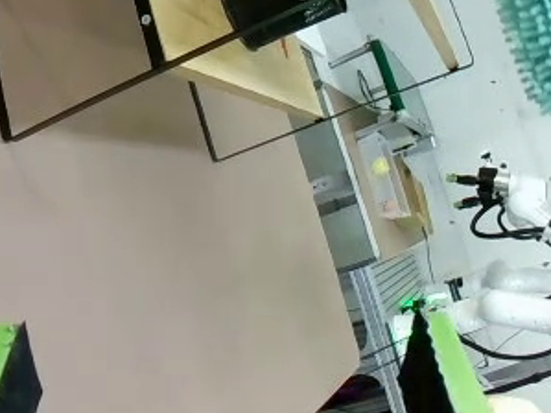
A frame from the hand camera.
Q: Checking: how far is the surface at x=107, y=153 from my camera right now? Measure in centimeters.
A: Looks like 64.6 centimeters.
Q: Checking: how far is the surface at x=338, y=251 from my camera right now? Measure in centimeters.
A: Looks like 212.2 centimeters.
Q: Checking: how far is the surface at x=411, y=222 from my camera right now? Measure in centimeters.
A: Looks like 245.8 centimeters.
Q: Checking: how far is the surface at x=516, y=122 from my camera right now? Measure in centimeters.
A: Looks like 345.4 centimeters.
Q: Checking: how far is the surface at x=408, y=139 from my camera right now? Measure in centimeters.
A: Looks like 260.2 centimeters.
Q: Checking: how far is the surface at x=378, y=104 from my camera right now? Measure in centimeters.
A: Looks like 232.7 centimeters.
